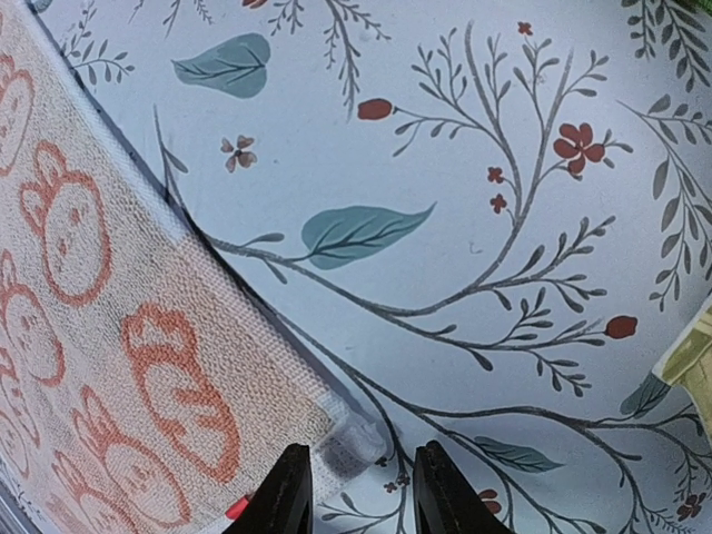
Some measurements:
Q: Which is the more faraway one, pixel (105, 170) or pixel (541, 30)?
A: pixel (105, 170)
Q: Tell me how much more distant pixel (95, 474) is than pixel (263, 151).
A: 40 mm
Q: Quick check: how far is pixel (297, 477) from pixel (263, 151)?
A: 82 mm
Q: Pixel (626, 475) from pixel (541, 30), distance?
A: 132 mm
